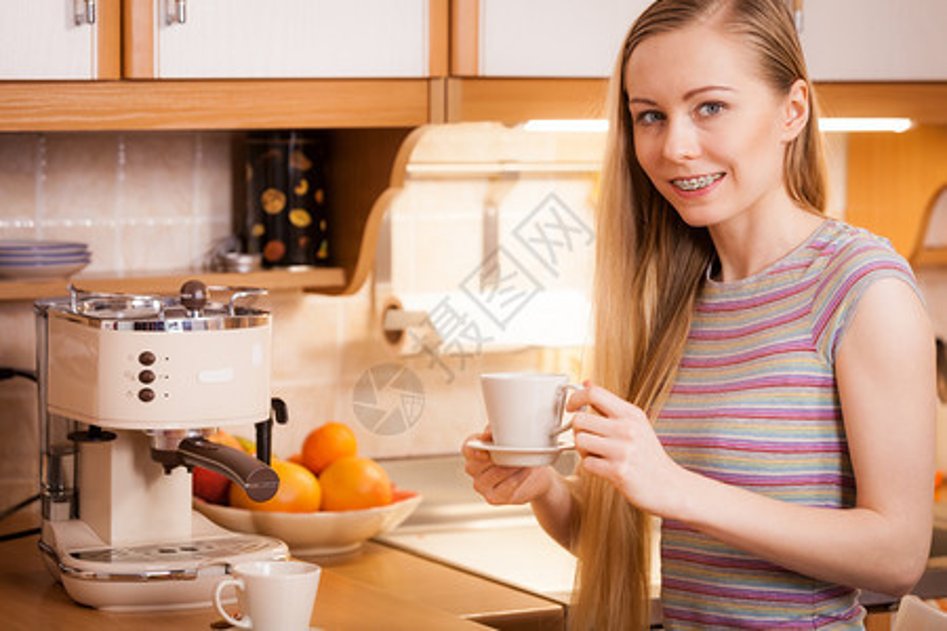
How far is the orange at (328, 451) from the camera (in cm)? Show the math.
Edge pixels: (300, 462), (354, 433)
Physical size ≈ 9.1 cm
Size in the image = √((354 - 300)² + (462 - 433)²) = 61 px
Focal length ≈ 1550 px
Distance = focal length · physical size / size in the image = 1550 · 9.1 / 61 = 231.2 cm
